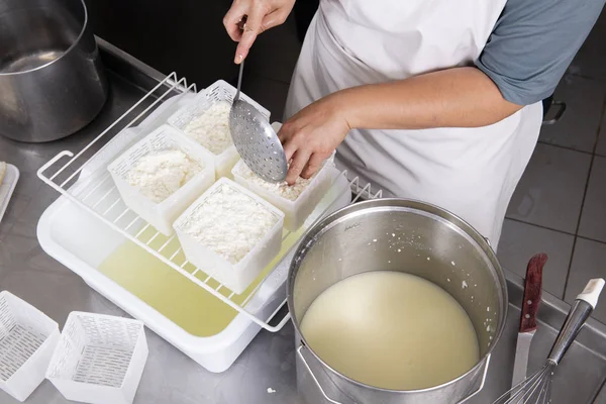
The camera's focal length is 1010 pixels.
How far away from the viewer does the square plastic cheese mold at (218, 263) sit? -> The distance from the camera to the square plastic cheese mold at (218, 263) is 159.6 cm.
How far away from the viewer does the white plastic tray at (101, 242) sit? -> The distance from the camera to the white plastic tray at (101, 242) is 178.0 cm.
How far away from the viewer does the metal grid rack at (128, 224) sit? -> The distance from the camera to the metal grid rack at (128, 224) is 174.7 cm.
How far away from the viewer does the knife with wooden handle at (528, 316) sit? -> The distance from the camera to the knife with wooden handle at (528, 316) is 166.3 cm.
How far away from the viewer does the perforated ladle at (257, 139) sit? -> The distance from the camera to the perforated ladle at (257, 139) is 161.3 cm.
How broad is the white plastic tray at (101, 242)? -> In reality, the white plastic tray at (101, 242) is 39.6 cm wide.
